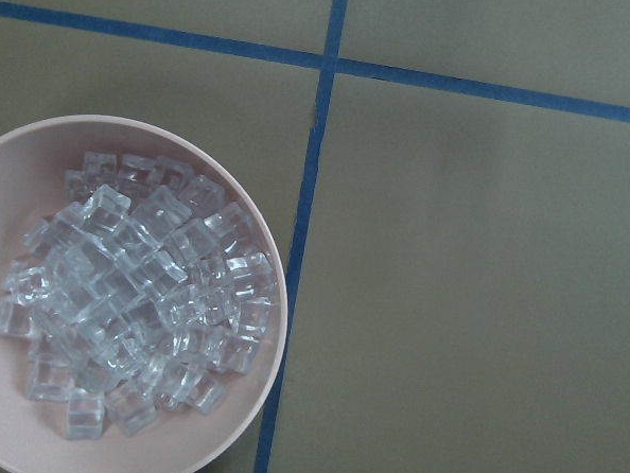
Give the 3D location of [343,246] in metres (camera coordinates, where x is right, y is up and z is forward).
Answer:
(0.020, -0.007, 0.348)

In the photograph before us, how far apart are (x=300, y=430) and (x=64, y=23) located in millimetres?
332

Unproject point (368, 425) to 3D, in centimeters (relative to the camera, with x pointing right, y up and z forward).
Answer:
(3.9, -13.8, 35.5)

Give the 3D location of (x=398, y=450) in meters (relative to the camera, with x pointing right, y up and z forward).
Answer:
(0.061, -0.156, 0.356)

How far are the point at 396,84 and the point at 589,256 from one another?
183 millimetres

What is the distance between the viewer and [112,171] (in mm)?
299

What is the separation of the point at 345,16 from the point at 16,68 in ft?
0.760

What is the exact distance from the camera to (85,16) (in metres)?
0.340

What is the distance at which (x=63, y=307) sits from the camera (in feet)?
0.966

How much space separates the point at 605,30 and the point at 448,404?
0.936 feet

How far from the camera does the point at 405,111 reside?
1.124 ft

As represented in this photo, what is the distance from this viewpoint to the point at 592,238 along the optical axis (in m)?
0.347

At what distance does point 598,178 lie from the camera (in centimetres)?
34.5

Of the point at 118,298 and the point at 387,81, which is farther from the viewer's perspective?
the point at 387,81

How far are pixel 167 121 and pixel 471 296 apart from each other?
24.8cm

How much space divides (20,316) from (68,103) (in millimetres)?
148

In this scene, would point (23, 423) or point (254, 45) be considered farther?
point (254, 45)

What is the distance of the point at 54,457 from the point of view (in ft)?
0.918

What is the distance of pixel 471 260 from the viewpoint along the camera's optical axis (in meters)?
0.349

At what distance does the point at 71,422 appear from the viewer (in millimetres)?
295
